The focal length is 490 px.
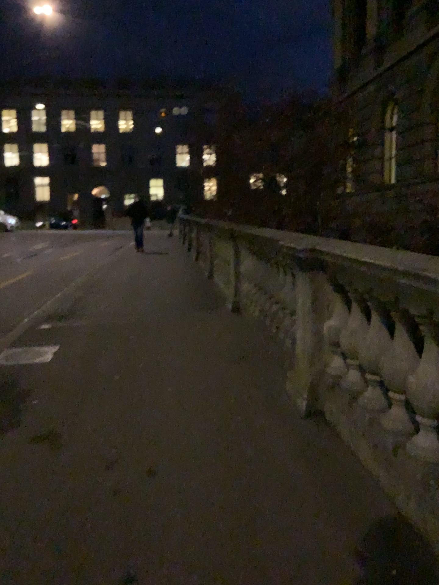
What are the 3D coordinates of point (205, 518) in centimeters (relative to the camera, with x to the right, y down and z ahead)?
(-5, 98, 207)

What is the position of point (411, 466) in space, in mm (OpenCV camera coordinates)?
(787, 735, 2000)

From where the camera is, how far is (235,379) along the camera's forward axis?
374 cm

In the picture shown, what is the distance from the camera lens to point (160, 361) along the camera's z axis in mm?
4262

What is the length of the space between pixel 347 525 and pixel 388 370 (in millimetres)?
694

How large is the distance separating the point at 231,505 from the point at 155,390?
153cm

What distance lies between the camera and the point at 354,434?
249 centimetres

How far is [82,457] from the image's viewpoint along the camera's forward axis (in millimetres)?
2646

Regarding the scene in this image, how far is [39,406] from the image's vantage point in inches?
133

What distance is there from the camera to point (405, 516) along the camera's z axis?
6.36 feet

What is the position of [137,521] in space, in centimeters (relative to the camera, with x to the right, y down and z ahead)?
(-34, 99, 207)

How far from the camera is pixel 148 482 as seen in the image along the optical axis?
237cm

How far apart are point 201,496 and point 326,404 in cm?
104

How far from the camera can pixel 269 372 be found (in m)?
3.84

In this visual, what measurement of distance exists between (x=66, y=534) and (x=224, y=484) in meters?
0.72

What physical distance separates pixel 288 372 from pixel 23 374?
220 centimetres

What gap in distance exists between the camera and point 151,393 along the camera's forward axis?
3.54 metres
